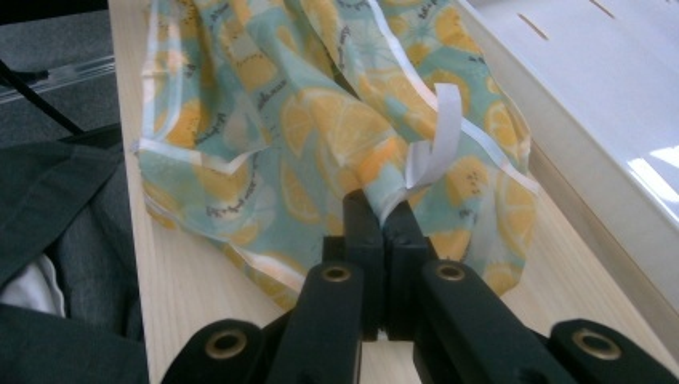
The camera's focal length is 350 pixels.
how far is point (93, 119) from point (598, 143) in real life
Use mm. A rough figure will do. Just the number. 1355
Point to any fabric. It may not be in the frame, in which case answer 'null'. (353, 136)
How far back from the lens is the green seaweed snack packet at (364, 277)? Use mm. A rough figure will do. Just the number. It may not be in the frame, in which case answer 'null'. null
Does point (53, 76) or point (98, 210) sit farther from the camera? point (53, 76)
